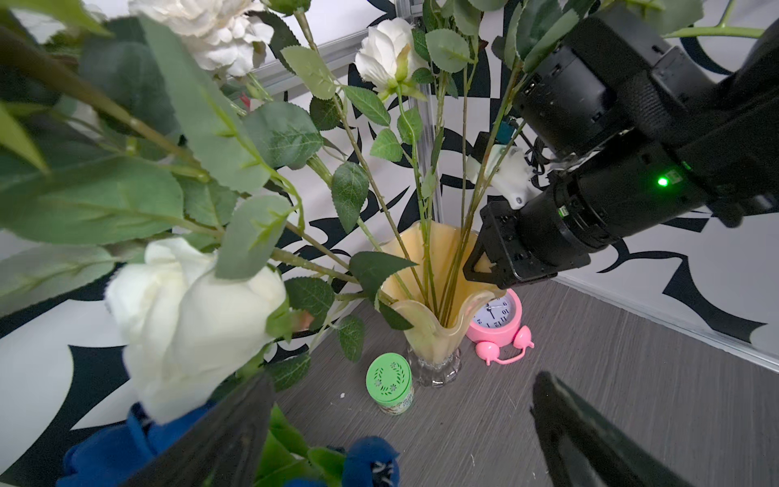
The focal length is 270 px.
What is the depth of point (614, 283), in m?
0.527
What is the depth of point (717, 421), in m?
0.342
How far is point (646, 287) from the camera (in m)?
0.493
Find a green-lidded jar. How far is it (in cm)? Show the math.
Location: (388, 379)
Opposite edges: (366, 386), (412, 382)
Span in pixels = √((412 − 366)² + (386 − 382)²) = 46 px
Actual span ≈ 6.7 cm
Depth = focal length × actual span / span in pixels = 270 × 6.7 / 46 = 39.3 cm
